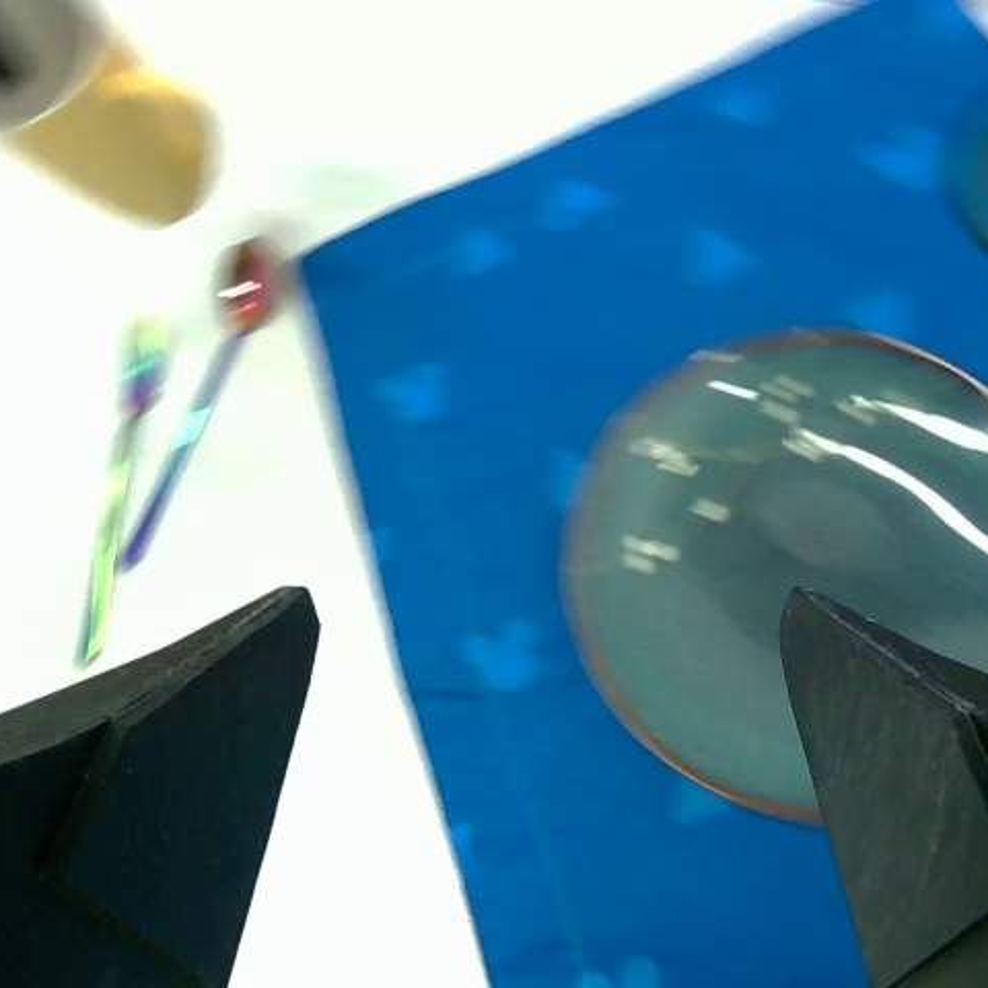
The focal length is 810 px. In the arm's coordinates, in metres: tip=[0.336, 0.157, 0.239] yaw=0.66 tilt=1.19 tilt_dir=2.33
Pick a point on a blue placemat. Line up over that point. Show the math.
Blue placemat: at (812, 186)
Spot straight below the gripper: (673, 698)
Error right in the picture ≈ 0.084 m
Error up in the picture ≈ 0.261 m
Picture right, in the arm's axes = (cos(yaw), sin(yaw)) = (cos(0.66), sin(0.66)) = (0.790, 0.613)
Picture up, in the arm's axes = (-sin(yaw), cos(yaw)) = (-0.613, 0.790)
Move = error right * picture right + error up * picture up = 0.084 * (0.790, 0.613) + 0.261 * (-0.613, 0.790) = (-0.094, 0.258) m
Target = tip + move = (0.336, 0.157) + (-0.094, 0.258) = (0.242, 0.415) m
Distance to move = sqrt((-0.094)^2 + 0.258^2) = 0.275 m
Lined up before moving (within 0.02 m)? 0.275 >= 0.02, so no
